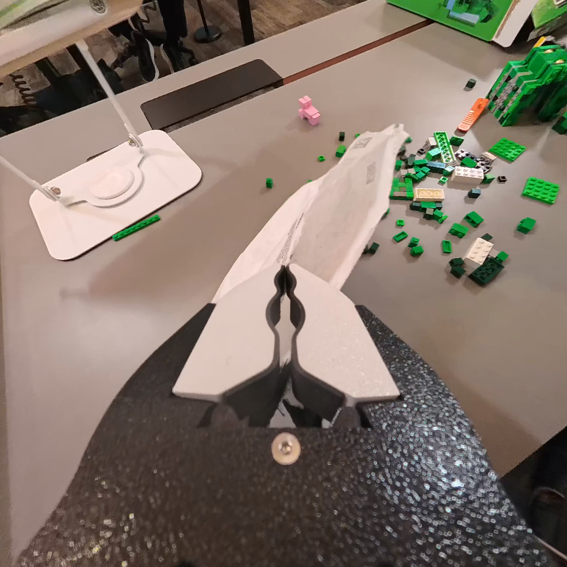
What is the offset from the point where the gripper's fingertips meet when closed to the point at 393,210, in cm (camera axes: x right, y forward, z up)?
(13.9, 15.7, 8.4)

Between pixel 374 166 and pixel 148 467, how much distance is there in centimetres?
15.2

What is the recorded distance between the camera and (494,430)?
199 millimetres

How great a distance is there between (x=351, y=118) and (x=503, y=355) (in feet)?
1.25

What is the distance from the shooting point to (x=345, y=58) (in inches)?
18.02

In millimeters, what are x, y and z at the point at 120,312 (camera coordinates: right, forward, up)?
(-186, 271, -33)

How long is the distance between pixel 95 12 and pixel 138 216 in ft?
0.63

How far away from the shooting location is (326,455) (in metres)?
0.05

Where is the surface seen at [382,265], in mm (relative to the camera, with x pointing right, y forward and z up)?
(113, 270, 20)

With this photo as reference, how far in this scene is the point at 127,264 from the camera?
0.975 ft

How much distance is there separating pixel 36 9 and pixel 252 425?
396 millimetres

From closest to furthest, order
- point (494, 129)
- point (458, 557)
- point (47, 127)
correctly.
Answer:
point (458, 557) → point (494, 129) → point (47, 127)

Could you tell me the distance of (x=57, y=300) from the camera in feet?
0.93

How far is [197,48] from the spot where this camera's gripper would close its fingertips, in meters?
2.78

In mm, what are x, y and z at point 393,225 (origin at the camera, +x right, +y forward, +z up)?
(135, 292, 71)

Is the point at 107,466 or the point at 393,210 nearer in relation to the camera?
the point at 107,466

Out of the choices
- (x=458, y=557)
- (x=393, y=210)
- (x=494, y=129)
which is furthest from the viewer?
(x=494, y=129)

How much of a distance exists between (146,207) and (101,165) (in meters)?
0.13

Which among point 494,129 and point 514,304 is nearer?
point 514,304

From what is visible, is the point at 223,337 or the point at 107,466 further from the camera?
the point at 223,337

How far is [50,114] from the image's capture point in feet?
4.94

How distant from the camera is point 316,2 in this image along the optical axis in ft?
7.20

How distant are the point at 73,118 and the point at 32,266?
0.32 m

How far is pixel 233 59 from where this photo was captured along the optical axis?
48.6 centimetres

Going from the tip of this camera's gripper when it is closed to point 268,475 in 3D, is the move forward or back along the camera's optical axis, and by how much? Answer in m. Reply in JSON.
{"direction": "back", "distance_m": 0.098}

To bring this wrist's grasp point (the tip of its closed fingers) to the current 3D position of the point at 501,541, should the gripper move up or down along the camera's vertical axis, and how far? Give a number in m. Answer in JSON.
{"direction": "down", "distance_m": 0.052}

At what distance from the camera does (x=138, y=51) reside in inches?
63.86
